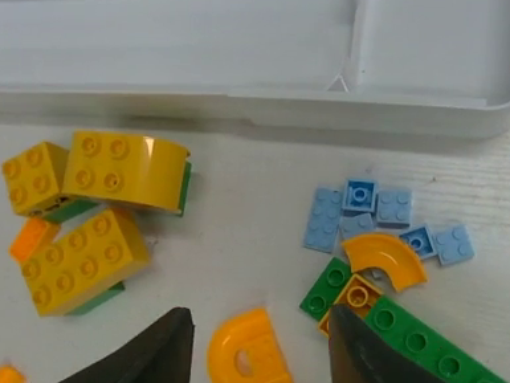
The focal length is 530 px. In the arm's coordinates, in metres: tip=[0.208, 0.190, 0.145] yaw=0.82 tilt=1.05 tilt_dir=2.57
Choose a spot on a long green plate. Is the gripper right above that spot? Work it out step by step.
Long green plate: pixel (435, 343)
Going straight down, the gripper lands at: (339, 320)
Error right in the image ≈ 0.046 m
Error up in the image ≈ -0.010 m
Image right, in the arm's axes = (cos(yaw), sin(yaw)) = (cos(0.82), sin(0.82)) = (0.682, 0.731)
Image up, in the arm's axes = (-sin(yaw), cos(yaw)) = (-0.731, 0.682)
Move = error right * image right + error up * image up = 0.046 * (0.682, 0.731) + (-0.010) * (-0.731, 0.682) = (0.039, 0.027) m
Target = tip + move = (0.208, 0.190) + (0.039, 0.027) = (0.247, 0.217) m
Length of the move = sqrt(0.039^2 + 0.027^2) = 0.047 m
Lined up (within 0.02 m)? 0.047 >= 0.02, so no
